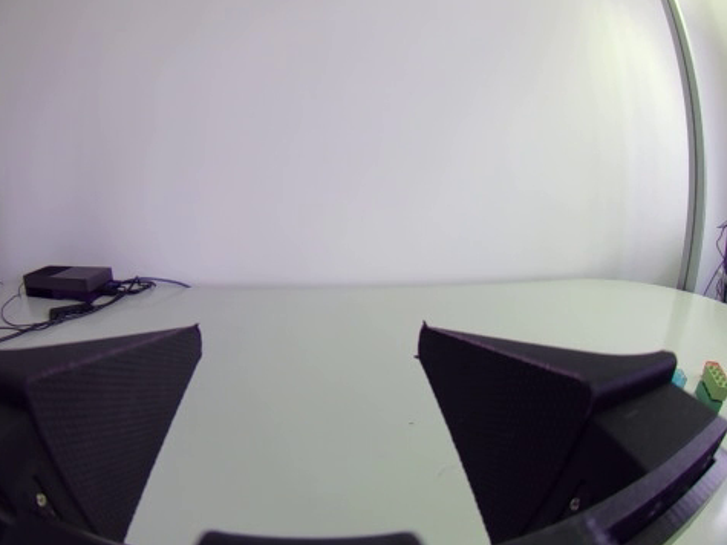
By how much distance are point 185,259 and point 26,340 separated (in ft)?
1.421

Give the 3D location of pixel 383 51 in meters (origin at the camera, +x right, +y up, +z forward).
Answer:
(0.064, 0.499, 0.681)

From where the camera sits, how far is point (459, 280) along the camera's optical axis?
852 millimetres

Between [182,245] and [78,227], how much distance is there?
328 mm

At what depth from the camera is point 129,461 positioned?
57mm

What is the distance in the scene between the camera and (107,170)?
66.4 centimetres

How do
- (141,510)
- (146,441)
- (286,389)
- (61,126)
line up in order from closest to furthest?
(146,441) < (141,510) < (286,389) < (61,126)

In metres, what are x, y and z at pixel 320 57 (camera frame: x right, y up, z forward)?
(-0.081, 0.478, 0.668)

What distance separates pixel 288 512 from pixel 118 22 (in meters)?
1.059

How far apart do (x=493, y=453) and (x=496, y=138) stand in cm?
84.2

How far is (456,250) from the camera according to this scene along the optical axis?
829 mm

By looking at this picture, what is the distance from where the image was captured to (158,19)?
575mm

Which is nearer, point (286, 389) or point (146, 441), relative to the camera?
point (146, 441)

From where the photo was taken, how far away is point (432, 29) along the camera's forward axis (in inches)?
26.63

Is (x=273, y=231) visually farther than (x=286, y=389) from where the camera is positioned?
Yes

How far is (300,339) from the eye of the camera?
0.541 meters

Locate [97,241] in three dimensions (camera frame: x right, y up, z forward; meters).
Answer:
(-0.684, 0.070, 0.706)

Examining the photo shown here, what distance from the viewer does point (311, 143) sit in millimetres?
720

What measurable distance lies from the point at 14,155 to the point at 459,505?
1.272 meters

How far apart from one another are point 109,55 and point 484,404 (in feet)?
3.316

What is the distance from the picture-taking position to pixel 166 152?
0.678 m

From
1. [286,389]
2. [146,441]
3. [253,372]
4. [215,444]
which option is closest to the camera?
[146,441]

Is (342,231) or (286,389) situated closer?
(286,389)
